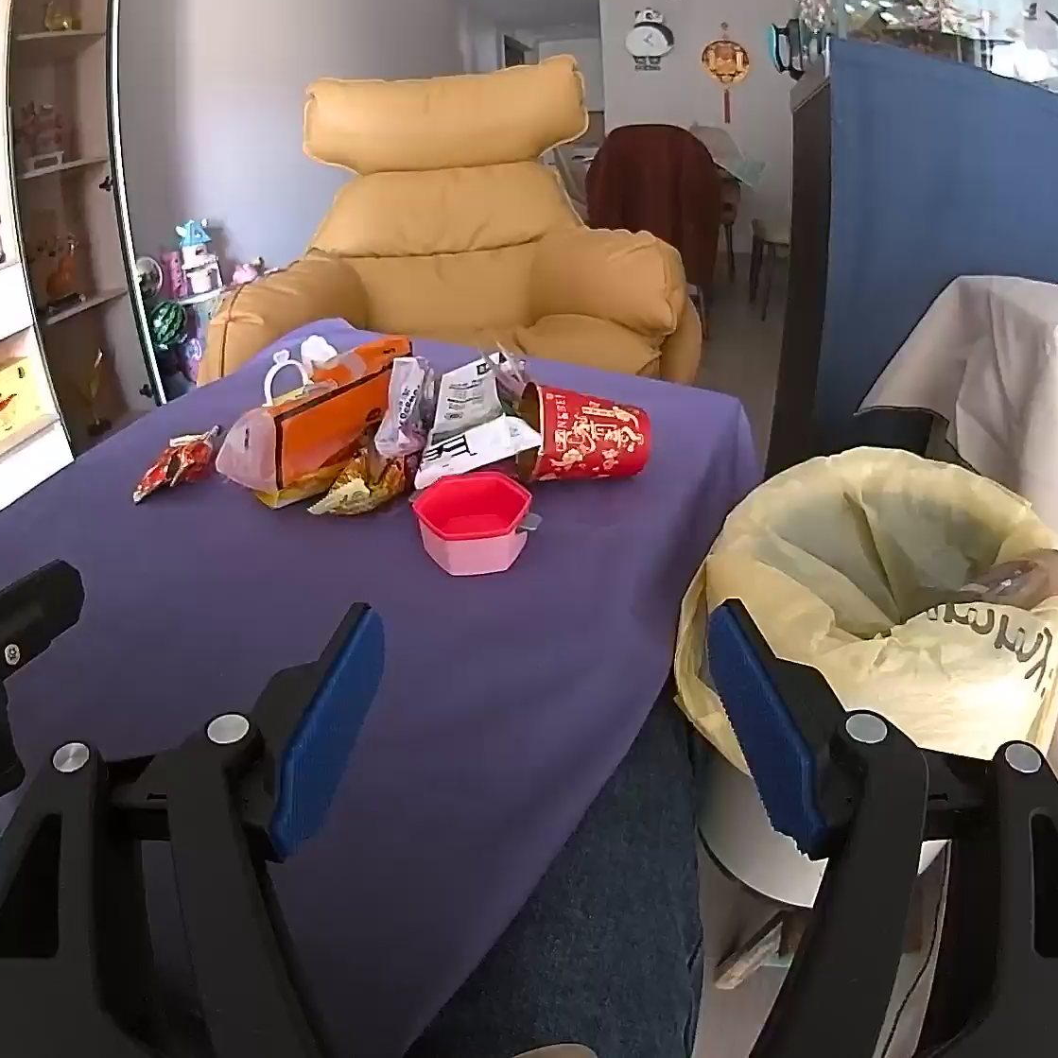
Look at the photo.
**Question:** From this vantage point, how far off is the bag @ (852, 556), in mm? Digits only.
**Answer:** 364

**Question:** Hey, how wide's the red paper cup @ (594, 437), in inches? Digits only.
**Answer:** 2.2

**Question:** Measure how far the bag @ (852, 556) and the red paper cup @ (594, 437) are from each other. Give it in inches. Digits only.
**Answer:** 7.9

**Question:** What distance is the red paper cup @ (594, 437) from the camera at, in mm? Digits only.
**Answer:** 392

